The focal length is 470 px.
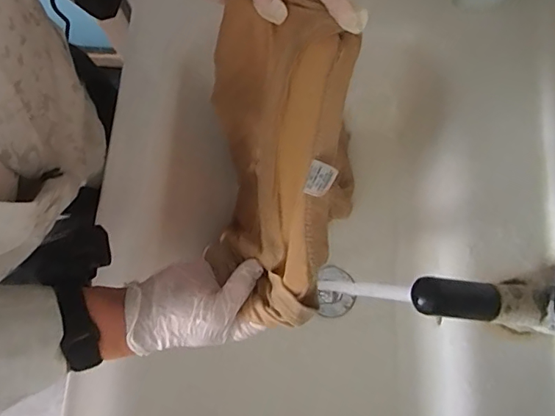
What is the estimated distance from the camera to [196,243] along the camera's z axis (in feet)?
1.751

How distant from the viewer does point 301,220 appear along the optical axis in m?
0.351

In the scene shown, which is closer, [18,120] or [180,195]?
[18,120]

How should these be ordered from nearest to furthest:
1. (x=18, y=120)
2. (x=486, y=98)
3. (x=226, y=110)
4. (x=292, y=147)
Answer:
(x=18, y=120)
(x=292, y=147)
(x=226, y=110)
(x=486, y=98)

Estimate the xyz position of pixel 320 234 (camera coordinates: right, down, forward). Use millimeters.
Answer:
(30, 18, 349)

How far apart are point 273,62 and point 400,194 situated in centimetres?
32.9

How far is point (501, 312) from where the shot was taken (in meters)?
0.377

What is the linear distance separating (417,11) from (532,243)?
0.930 feet

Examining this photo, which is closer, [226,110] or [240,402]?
[226,110]

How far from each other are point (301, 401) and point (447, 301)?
324 millimetres

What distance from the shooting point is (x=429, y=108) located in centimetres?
56.0

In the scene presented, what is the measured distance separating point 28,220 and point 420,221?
1.478ft

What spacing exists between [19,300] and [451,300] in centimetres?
31.7

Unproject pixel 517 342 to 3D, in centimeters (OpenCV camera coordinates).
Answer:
(22.5, 12.4, 47.7)

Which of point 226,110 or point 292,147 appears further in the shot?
point 226,110

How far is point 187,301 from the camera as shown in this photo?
36.5 cm

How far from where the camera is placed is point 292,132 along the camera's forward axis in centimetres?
35.6

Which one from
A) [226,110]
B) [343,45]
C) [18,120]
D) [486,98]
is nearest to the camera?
[18,120]

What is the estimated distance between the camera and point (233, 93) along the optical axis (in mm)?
436

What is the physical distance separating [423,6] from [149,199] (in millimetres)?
387

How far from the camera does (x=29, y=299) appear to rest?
35.1cm

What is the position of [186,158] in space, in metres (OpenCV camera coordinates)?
(-0.106, -0.058, 0.538)

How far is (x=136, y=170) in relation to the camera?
1.706 feet
